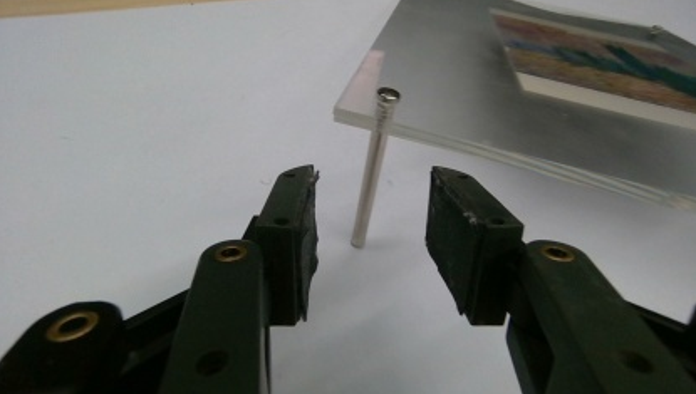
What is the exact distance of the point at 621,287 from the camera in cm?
16.5

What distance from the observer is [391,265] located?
0.520 ft

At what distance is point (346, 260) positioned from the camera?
0.158 meters

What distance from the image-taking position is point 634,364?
5.0 centimetres

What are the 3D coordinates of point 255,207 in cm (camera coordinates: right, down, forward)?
(-4.3, 0.5, 17.1)

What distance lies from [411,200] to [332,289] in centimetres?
6.4

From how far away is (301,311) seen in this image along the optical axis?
83mm

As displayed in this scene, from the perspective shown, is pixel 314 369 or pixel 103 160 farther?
pixel 103 160

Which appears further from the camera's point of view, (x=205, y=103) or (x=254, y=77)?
(x=254, y=77)

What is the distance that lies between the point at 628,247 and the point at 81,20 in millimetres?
370

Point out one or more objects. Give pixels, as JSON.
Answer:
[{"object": "corner leg", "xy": [368, 171]}]

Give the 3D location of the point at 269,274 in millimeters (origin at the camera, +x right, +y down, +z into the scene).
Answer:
(-17, 16, 78)

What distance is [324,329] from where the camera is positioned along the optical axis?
137mm

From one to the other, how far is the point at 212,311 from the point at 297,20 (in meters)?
0.293

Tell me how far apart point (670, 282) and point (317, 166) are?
0.179m

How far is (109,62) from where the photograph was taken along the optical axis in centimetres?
23.0

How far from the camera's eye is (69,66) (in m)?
0.223

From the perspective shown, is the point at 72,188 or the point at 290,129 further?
the point at 290,129
